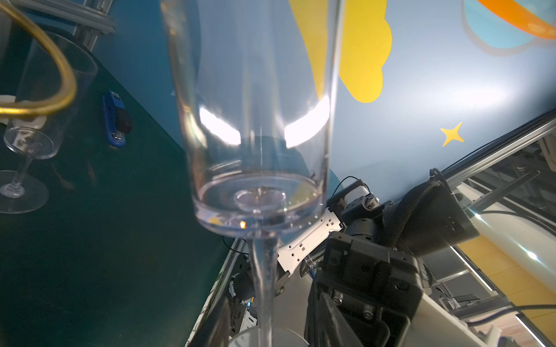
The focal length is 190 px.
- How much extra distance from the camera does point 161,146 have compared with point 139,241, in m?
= 0.186
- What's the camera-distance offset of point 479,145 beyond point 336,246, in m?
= 0.421
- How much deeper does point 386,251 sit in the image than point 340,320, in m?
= 0.080
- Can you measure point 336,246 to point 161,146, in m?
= 0.585
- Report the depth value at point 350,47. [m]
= 0.519
